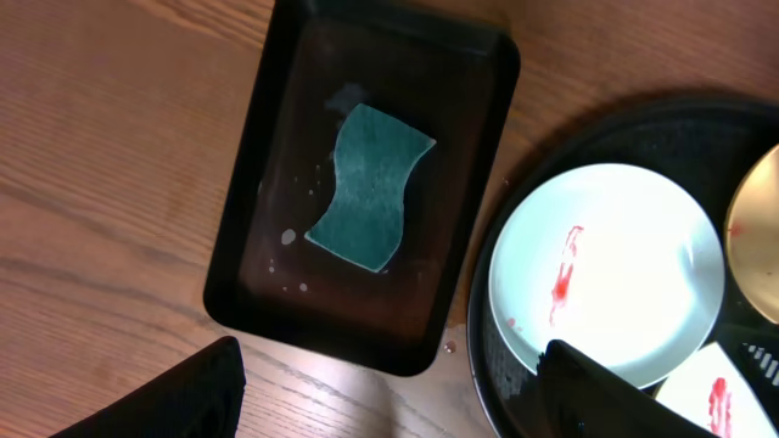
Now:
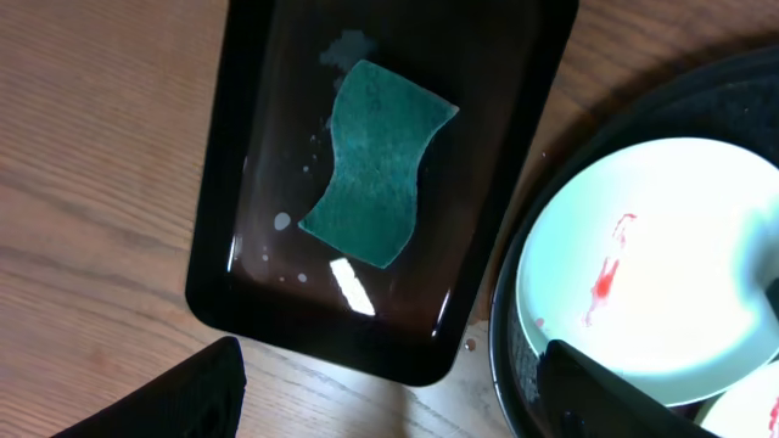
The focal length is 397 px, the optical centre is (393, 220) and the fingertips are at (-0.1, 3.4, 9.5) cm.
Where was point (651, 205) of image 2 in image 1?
[596, 218]
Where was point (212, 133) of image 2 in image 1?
[238, 161]
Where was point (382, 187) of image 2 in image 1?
[375, 203]
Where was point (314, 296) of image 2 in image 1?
[313, 302]
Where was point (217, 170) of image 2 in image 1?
[239, 192]
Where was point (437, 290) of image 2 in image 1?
[421, 294]
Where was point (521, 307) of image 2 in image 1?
[495, 309]
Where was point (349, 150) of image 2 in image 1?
[349, 173]
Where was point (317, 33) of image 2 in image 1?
[323, 86]
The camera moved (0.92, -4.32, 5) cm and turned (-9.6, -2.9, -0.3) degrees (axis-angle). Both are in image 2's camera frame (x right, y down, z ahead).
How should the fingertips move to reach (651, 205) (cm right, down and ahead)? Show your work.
In image 1: (596, 218)
Lens distortion: small
With the camera's turn undone = (596, 218) rotated by (9.6, 2.9, 0.3) degrees = (626, 151)
Shift in y = 151 - 205 = -54 px
Pixels from centre = 151 - 220 = -69 px
Depth = (focal length * move down - pixels from centre * move ahead) / shift = (397 * (-4.32) - (-69) * 5) / (-54) = (-1715.04 - (-345)) / (-54) = -1370.04 / (-54) = 25.4 cm
Right of the camera: about 16.8 cm
Down from the camera: about -1.0 cm
From the fingertips = (right, down, depth) - fingertips = (16.8, -1.0, 25.4) - (-0.1, 3.4, 9.5) = (16.9, -4.4, 15.9) cm
Between the fingers? no
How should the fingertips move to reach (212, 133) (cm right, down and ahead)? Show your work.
In image 1: (238, 161)
Lens distortion: small
With the camera's turn undone = (238, 161) rotated by (9.6, 2.9, 0.3) degrees = (256, 92)
Shift in x = 256 - 212 = 44 px
Pixels from centre = 256 - 393 = -137 px
Depth = (focal length * move right - pixels from centre * move ahead) / shift = (397 * 0.92 - (-137) * 5) / 44 = (365.24 - (-685)) / 44 = 1050.24 / 44 = 23.9 cm
Right of the camera = (x - centre x) * depth / focal length = (212 - 393) * 23.9 / 397 = -10.9 cm
Down from the camera = (y - centre y) * depth / focal length = (133 - 220) * 23.9 / 397 = -5.2 cm
From the fingertips = (right, down, depth) - fingertips = (-10.9, -5.2, 23.9) - (-0.1, 3.4, 9.5) = (-10.8, -8.6, 14.4) cm
Between the fingers? no
